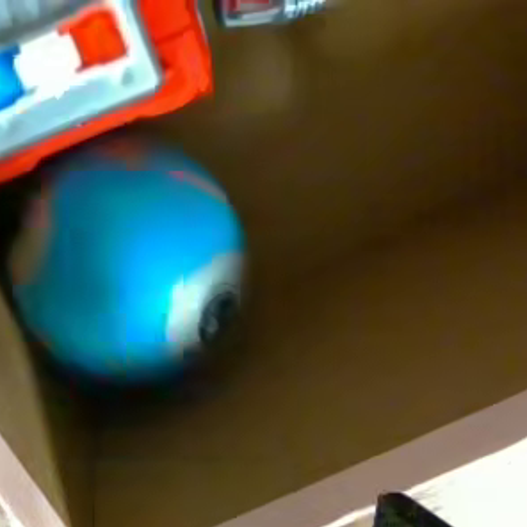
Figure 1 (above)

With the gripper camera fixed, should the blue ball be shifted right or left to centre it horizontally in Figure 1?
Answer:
Right
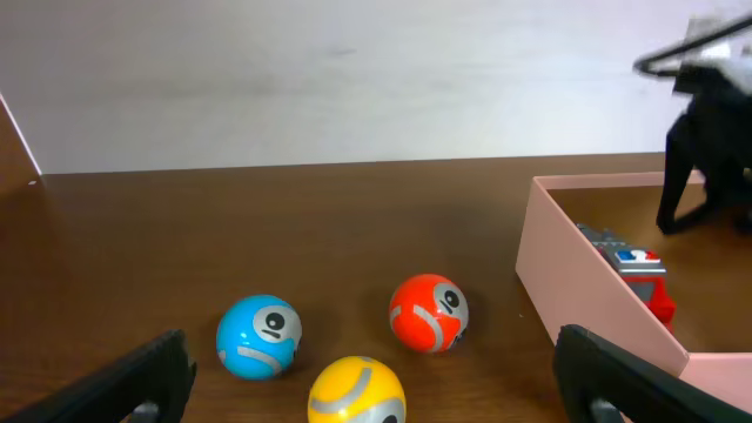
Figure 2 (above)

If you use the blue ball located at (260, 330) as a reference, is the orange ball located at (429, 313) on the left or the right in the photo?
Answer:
Right
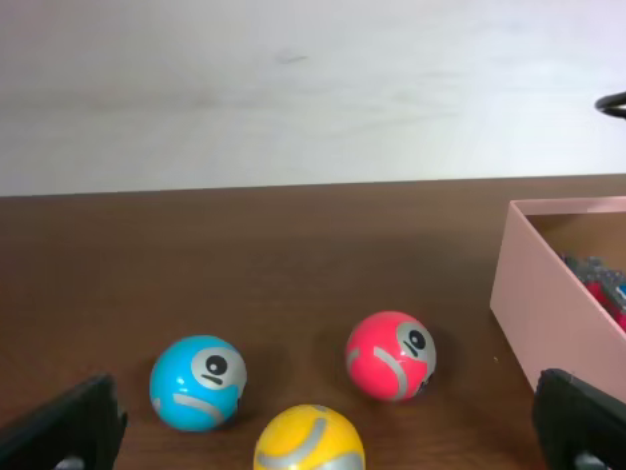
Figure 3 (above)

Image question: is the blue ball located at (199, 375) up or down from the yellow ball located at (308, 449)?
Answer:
Up
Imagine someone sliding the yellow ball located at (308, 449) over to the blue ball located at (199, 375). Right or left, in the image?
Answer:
Left
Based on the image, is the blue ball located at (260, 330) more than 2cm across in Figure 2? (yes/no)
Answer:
Yes
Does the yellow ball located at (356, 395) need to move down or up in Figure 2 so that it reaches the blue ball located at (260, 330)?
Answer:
Up
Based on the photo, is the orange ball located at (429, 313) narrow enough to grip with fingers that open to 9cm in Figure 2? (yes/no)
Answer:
Yes
